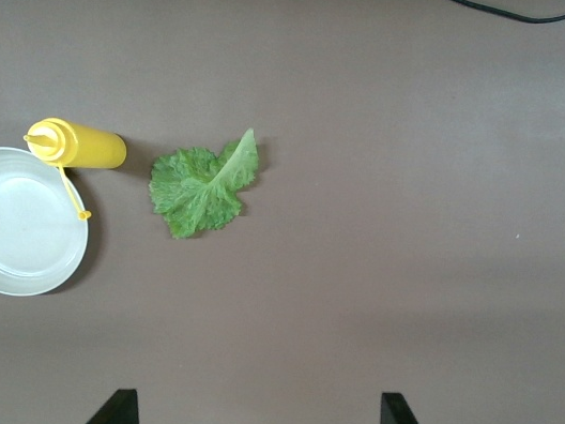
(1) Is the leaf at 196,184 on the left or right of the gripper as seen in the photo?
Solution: Left.
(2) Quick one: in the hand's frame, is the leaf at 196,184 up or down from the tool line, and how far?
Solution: Up by 10.2 cm.
